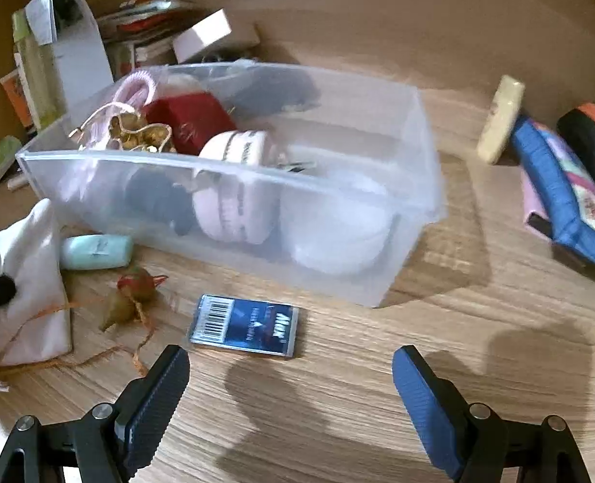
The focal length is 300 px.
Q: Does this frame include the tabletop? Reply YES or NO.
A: YES.
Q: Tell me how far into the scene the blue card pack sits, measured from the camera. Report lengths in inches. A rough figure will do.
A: 5 inches.
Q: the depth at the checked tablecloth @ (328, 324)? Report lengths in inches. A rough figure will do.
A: Checked tablecloth not visible.
